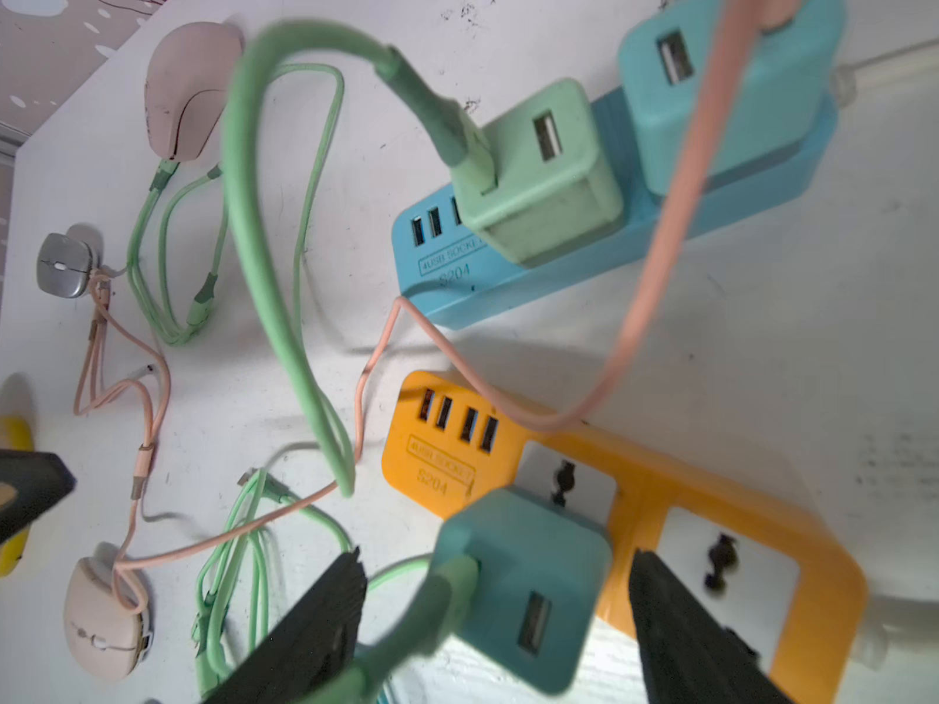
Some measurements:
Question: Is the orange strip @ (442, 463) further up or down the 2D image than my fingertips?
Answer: up

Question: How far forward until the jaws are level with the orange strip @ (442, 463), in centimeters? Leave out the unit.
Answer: 5.9

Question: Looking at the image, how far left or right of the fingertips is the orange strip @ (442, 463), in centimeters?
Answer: left: 2.3

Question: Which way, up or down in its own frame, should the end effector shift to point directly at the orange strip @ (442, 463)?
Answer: down

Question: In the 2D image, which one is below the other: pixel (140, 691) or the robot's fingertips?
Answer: pixel (140, 691)

